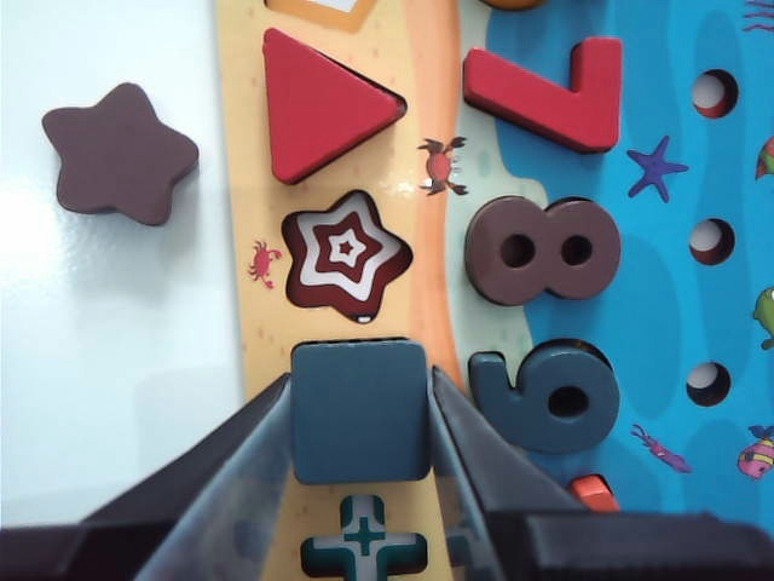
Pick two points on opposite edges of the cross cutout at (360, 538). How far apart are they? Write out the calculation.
Real size: about 3.2 cm
Edge pixels: (308, 538), (425, 538)
Size in pixels = 425 - 308 = 117 px
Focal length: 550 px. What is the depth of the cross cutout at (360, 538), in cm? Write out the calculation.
Depth = focal length * real size / size in pixels = 550 * 3.2 / 117 = 15.0 cm
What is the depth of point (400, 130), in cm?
13.4
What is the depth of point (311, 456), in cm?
12.0
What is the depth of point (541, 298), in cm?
13.9
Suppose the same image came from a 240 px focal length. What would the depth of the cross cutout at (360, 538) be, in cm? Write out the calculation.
Depth = focal length * real size / size in pixels = 240 * 3.2 / 117 = 6.6 cm
